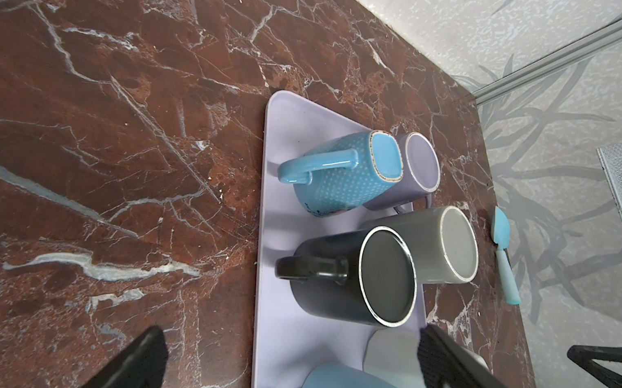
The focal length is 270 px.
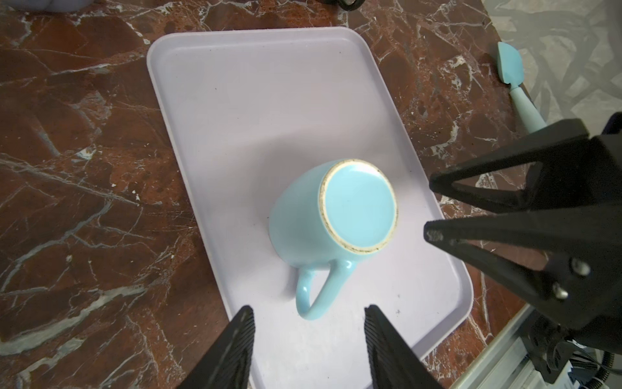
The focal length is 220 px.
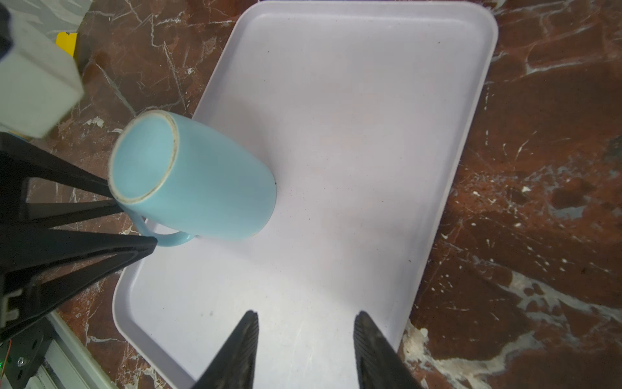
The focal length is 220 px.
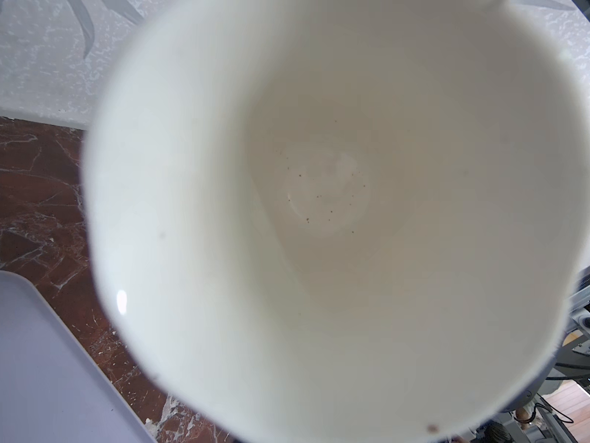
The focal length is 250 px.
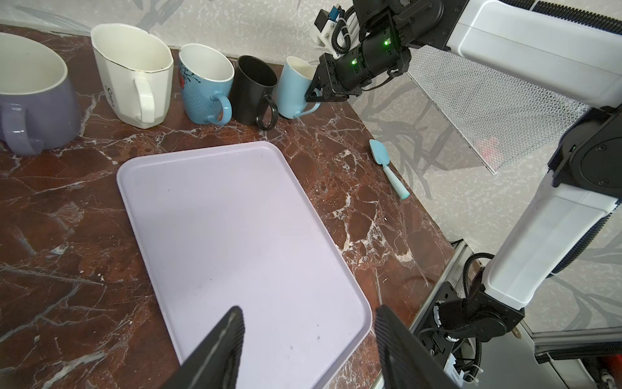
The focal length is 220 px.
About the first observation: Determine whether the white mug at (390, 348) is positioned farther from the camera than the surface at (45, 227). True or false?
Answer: True.
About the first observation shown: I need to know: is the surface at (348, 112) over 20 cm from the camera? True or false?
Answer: True.
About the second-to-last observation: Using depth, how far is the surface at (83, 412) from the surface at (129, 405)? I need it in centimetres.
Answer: 4.9 cm.
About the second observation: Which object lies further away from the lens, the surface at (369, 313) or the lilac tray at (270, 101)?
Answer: The lilac tray at (270, 101).
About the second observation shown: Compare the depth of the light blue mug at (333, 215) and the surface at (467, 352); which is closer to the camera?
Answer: The light blue mug at (333, 215).
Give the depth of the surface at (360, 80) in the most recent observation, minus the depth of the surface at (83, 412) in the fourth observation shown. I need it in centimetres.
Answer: 8.9 cm.
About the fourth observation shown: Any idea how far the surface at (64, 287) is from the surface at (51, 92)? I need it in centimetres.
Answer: 39.3 cm.
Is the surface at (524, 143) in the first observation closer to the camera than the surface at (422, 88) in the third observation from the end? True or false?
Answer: False.
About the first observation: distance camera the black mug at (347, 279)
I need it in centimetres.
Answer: 23.0 cm.
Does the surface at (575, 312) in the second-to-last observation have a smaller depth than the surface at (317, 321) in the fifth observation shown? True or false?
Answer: False.
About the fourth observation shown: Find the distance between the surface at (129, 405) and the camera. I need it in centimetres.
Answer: 32.9 cm.
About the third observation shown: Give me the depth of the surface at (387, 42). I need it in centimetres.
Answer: 21.1 cm.
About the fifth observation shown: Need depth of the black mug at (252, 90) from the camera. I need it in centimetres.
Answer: 40.8 cm.
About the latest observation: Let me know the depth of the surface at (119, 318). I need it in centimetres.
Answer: 23.5 cm.
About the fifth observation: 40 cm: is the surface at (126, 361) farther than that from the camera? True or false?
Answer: False.
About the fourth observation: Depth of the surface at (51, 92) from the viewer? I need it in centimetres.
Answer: 51.7 cm.
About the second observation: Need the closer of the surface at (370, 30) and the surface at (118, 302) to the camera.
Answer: The surface at (118, 302).
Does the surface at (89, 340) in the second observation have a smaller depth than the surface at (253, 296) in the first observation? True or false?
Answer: True.
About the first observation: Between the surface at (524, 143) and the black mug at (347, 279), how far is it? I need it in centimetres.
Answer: 77.7 cm.
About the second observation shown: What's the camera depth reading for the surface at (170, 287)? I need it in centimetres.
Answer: 18.2 cm.
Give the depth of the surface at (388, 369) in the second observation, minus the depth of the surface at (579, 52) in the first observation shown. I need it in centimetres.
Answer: -61.7 cm.
